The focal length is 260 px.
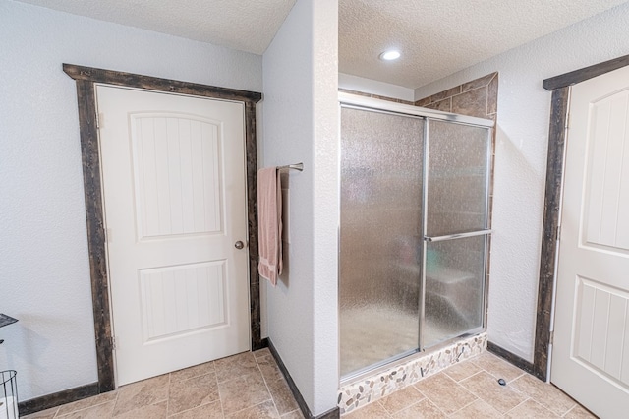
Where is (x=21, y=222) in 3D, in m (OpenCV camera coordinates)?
(-1.61, 0.07, 1.46)

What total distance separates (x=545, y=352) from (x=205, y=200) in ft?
8.29

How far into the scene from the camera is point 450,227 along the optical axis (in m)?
1.93

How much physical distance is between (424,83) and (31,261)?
3.20 metres

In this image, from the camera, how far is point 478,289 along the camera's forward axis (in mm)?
2137

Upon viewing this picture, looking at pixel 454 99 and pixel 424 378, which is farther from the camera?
pixel 454 99

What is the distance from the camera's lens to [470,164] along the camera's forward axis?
1982 mm

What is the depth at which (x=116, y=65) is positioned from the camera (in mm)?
1606

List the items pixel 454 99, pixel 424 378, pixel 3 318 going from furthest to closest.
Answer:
pixel 454 99
pixel 424 378
pixel 3 318

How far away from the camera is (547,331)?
5.72ft

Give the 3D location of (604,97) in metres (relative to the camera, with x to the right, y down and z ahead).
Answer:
(1.59, -0.61, 1.45)

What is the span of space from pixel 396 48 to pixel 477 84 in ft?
2.49

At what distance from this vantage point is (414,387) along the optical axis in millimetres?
1748

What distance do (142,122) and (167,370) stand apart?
169 cm

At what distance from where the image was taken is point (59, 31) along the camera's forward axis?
1.48 m

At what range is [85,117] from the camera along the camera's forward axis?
1.55m

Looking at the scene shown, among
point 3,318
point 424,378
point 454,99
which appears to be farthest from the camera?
point 454,99

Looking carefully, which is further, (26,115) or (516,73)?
(516,73)

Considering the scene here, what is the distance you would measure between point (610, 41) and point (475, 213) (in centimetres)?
118

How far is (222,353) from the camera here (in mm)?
2012

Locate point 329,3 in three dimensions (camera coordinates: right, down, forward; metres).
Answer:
(0.07, -0.98, 1.26)

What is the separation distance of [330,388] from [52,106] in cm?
220

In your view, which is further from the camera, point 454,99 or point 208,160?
point 454,99
